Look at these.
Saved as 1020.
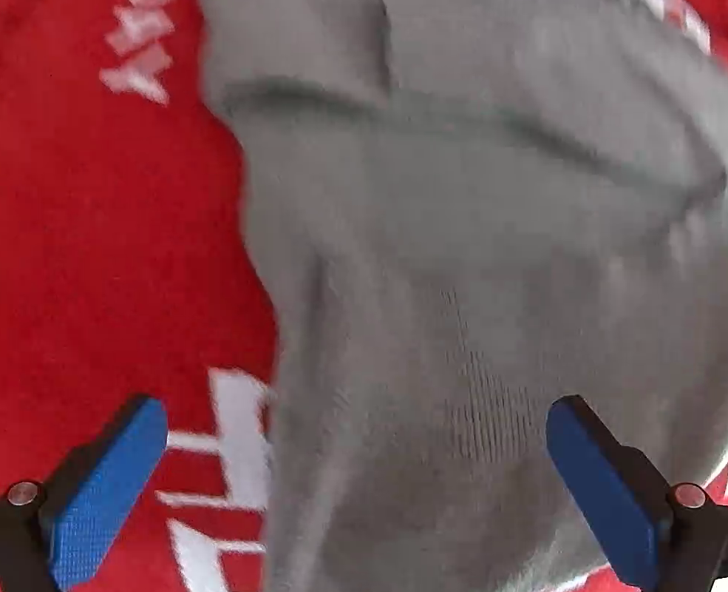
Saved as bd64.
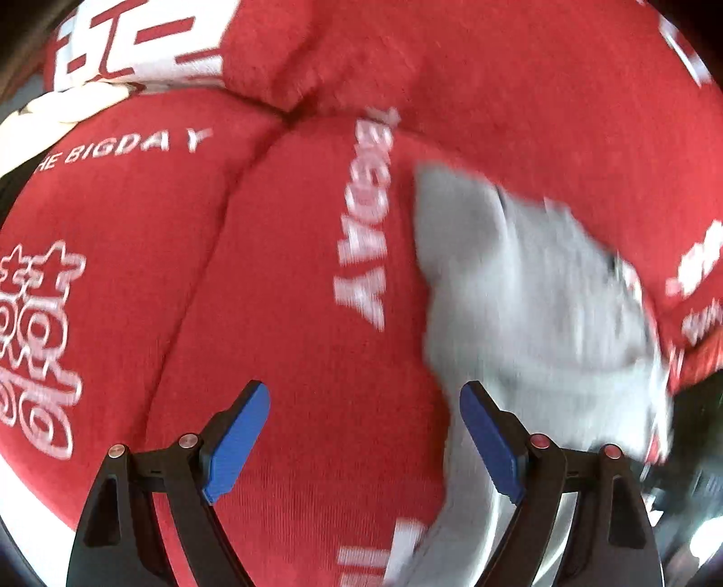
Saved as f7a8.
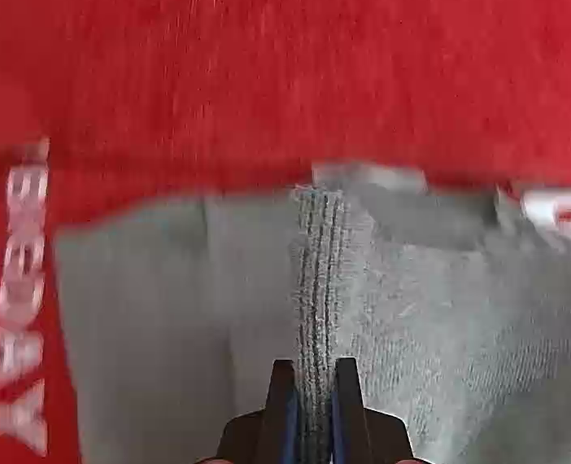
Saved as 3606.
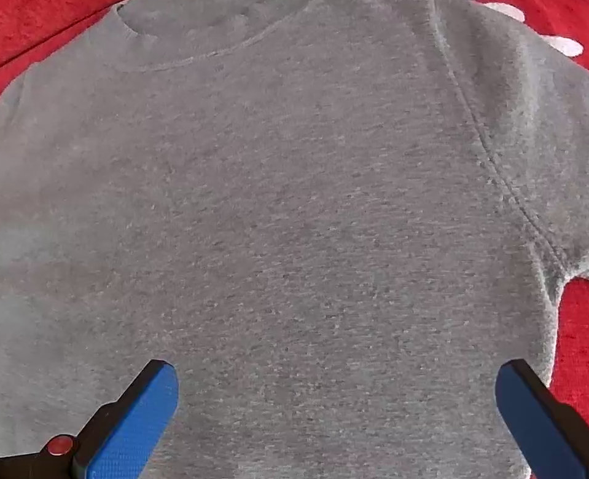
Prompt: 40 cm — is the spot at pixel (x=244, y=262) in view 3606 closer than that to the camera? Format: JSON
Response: {"result": true}

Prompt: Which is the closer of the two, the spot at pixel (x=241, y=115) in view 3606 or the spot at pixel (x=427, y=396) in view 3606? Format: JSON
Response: {"result": "spot at pixel (x=427, y=396) in view 3606"}

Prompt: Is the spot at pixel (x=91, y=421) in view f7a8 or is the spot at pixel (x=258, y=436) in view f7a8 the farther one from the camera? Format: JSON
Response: {"result": "spot at pixel (x=91, y=421) in view f7a8"}

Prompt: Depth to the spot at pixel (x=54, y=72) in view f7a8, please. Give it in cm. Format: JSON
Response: {"result_cm": 28.3}

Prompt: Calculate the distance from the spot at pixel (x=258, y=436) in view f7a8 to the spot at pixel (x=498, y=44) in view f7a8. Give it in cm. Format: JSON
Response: {"result_cm": 30.9}

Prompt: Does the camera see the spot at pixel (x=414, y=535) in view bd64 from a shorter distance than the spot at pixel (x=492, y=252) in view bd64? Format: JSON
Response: {"result": true}

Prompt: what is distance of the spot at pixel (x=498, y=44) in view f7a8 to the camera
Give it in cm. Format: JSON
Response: {"result_cm": 30.2}

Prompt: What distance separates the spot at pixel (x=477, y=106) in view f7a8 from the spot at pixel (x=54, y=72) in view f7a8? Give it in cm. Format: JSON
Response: {"result_cm": 29.0}

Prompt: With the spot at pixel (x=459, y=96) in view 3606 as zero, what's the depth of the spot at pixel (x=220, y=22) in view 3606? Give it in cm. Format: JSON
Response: {"result_cm": 4.5}

